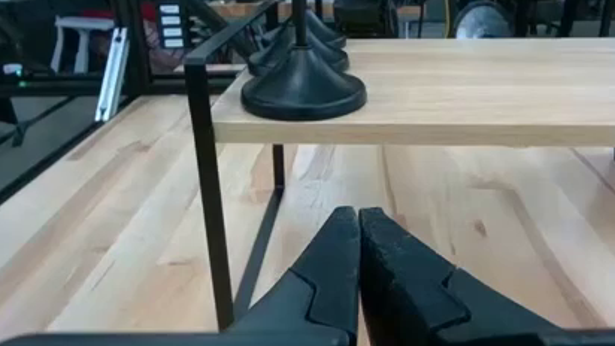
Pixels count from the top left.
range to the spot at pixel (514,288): 34 cm
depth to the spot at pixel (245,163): 54 cm
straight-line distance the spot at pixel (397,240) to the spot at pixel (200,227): 36 cm
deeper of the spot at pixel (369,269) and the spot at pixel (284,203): the spot at pixel (284,203)
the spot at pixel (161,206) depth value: 46 cm
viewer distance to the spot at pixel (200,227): 43 cm
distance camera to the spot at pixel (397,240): 9 cm
